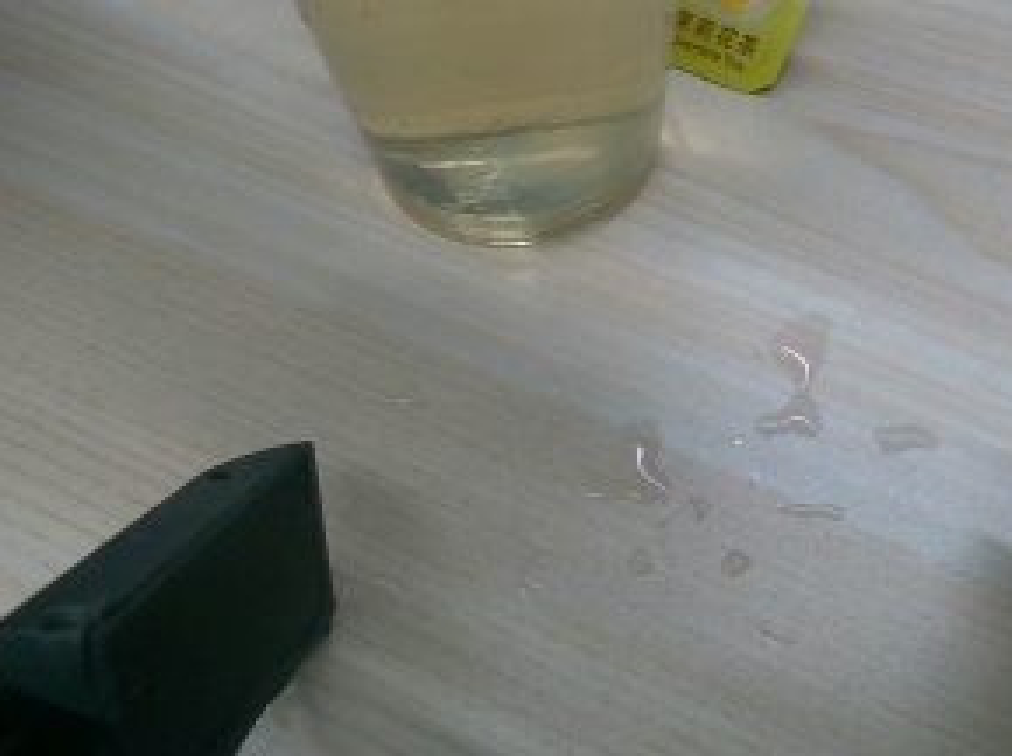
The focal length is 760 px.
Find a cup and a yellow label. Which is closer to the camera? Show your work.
Cup: pixel (491, 113), depth: about 10.5 cm
Yellow label: pixel (733, 40), depth: about 13.6 cm
Comparison: 10.5 < 13.6
Closer: cup
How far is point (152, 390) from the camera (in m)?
0.114
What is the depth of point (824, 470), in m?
0.107
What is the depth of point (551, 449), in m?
0.109
